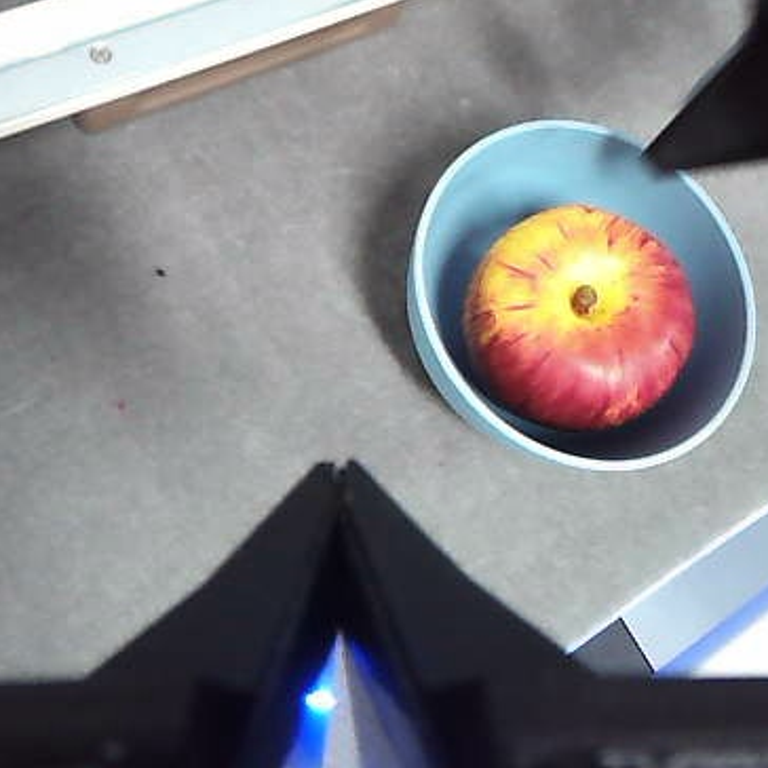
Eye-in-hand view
Is the blue bowl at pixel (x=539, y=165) positioned to the left or right of the gripper in this frame?
right
In the approach direction, what's the distance between the fingertips and the apple in centimeters?
approx. 17.6 cm
Along the approach vector, what's the offset from the TCP to the blue bowl in centimeters?
approx. 22.7 cm
